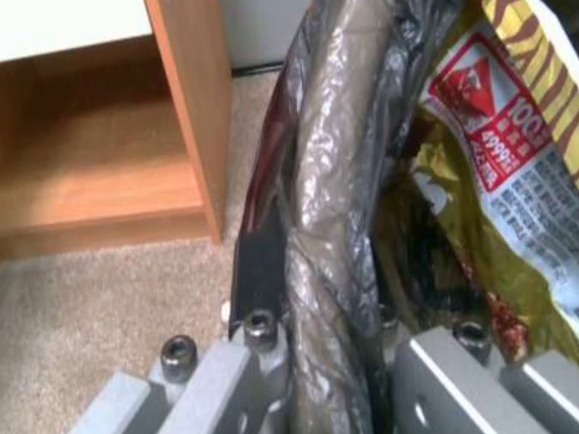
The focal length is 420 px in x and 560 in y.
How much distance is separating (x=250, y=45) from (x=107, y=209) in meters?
0.361

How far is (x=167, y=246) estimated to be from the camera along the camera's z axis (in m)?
0.657

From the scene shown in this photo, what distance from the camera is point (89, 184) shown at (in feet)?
2.105

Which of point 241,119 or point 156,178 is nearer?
point 156,178

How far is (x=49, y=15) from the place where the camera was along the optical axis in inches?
15.14

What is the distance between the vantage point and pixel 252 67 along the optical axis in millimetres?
834

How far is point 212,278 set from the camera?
61.8 cm

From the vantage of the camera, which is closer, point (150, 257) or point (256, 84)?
point (150, 257)

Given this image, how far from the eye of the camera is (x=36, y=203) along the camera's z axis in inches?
24.89

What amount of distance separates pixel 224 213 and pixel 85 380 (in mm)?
269

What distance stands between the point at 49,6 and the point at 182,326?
343 mm

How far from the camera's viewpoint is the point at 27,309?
623 mm

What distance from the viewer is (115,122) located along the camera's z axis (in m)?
0.708

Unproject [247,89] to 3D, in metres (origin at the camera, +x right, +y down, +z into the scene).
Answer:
(-0.082, -0.186, 0.816)

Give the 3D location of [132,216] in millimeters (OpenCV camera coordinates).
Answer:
(-233, -1, 611)

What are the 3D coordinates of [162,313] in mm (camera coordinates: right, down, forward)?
(-183, 104, 599)

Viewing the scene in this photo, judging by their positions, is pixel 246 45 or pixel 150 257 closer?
pixel 150 257

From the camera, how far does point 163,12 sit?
402 mm

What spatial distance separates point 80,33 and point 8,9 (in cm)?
6.6

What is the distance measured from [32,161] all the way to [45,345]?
0.786 feet
